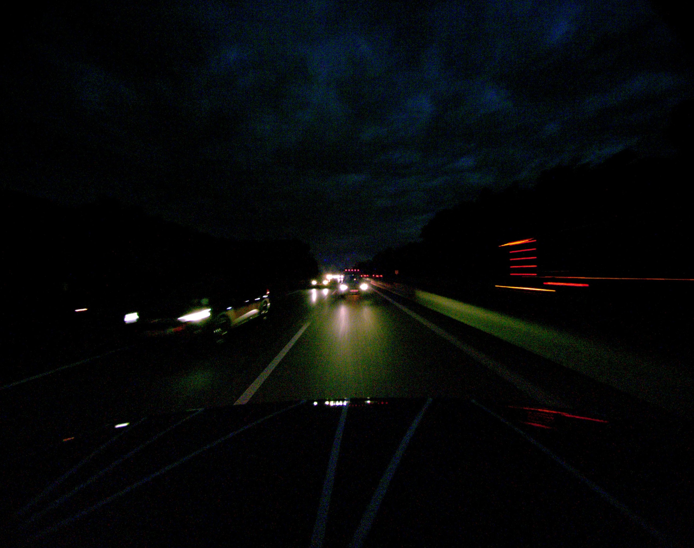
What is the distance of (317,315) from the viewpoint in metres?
9.97

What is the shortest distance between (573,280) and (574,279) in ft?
9.37

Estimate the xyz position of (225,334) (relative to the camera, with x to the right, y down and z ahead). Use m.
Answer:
(-2.88, 1.36, 5.73)

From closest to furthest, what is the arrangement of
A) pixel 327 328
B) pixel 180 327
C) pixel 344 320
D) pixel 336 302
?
1. pixel 180 327
2. pixel 327 328
3. pixel 344 320
4. pixel 336 302

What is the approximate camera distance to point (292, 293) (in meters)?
21.7

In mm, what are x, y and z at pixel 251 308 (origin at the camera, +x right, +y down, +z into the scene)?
(-2907, 959, 7274)

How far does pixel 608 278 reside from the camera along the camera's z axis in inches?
484

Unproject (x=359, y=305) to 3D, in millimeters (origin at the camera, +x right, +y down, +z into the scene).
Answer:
(602, 1490, 12592)

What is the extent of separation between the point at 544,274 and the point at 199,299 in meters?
19.8

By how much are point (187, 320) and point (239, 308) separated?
5.29 ft

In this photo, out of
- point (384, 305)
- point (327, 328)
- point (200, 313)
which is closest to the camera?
point (200, 313)

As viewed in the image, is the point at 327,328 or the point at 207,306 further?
the point at 327,328

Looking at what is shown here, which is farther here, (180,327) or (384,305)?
(384,305)

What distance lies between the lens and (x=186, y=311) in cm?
521

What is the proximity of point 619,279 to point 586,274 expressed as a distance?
1.65 metres

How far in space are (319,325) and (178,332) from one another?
3.92 m

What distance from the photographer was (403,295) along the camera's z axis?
15.5 meters

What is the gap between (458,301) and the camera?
779 centimetres

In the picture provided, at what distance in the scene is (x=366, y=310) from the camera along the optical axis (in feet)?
36.3

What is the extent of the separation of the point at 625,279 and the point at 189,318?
1761 cm

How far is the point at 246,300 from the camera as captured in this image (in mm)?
7076

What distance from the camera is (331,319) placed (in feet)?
29.8

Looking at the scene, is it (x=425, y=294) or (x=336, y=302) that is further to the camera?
(x=336, y=302)
